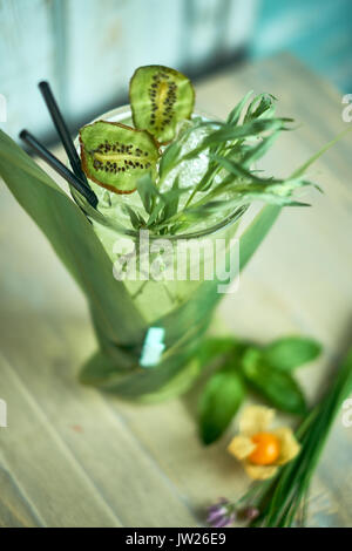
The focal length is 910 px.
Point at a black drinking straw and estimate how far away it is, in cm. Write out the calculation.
Pixel: (62, 131)
Edges: (42, 81), (88, 188)
Apparent span = sqrt((88 - 42)^2 + (188 - 81)^2) = 116 px
Real span: about 5.3 cm
Distance = focal length * real span / apparent span = 910 * 5.3 / 116 = 41.6 cm
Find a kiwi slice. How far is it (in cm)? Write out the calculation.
Pixel: (117, 155)
Edges: (80, 142), (155, 169)
Apparent span = sqrt((155 - 80)^2 + (169 - 142)^2) = 80 px
Real span: about 3.5 cm
Distance = focal length * real span / apparent span = 910 * 3.5 / 80 = 39.8 cm
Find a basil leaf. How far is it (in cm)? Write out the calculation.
Pixel: (220, 402)
Edges: (204, 443), (231, 364)
Apparent span = sqrt((231 - 204)^2 + (443 - 364)^2) = 83 px
Real span: about 4.8 cm
Distance = focal length * real span / apparent span = 910 * 4.8 / 83 = 52.6 cm
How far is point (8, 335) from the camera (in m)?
0.537
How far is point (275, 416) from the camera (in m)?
0.520
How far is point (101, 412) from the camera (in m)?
0.519
